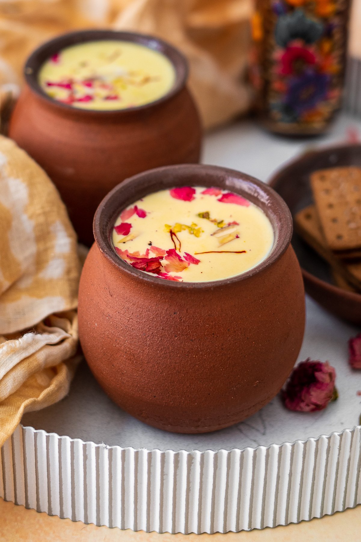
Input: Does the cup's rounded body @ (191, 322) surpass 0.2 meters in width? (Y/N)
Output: N
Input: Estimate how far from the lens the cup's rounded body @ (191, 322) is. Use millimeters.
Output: 361 millimeters
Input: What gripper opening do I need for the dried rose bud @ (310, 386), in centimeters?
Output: 1.9 centimeters
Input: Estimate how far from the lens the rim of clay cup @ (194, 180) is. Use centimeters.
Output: 41.4 centimeters
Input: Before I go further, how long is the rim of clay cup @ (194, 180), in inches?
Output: 2.8 inches
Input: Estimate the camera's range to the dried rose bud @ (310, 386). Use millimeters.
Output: 410 millimeters
